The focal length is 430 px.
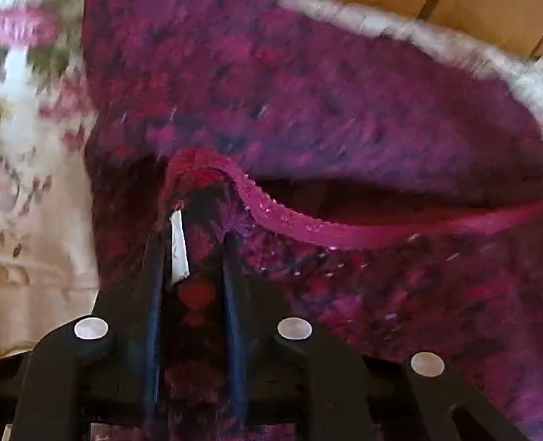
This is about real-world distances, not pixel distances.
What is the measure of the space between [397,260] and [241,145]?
0.344ft

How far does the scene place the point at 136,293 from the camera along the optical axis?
0.090 metres

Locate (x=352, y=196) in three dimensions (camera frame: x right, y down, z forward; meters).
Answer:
(0.045, -0.012, 0.239)

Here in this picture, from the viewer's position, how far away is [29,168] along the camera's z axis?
0.634ft

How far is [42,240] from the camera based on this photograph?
17.6 cm

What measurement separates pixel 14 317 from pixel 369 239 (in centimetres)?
16.8

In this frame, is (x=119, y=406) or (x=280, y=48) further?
(x=280, y=48)

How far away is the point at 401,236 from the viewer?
231mm

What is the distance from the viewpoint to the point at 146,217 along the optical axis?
0.177 metres

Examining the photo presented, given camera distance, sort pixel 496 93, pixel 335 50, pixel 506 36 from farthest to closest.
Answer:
1. pixel 506 36
2. pixel 496 93
3. pixel 335 50

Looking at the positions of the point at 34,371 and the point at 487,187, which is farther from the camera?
the point at 487,187

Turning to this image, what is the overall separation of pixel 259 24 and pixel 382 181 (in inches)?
4.77

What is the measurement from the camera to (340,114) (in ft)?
0.719

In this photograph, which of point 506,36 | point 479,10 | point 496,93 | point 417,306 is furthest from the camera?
point 506,36

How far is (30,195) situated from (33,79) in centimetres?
9.0

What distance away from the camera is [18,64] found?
22.5cm

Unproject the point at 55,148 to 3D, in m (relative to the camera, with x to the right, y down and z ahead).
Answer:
(-0.114, -0.036, 0.208)

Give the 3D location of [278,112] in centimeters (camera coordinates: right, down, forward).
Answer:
(0.4, -5.0, 19.8)

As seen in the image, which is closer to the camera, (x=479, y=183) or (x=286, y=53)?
(x=286, y=53)

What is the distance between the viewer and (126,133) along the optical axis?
165mm

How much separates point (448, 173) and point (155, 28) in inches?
8.02

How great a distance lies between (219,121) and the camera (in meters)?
0.179
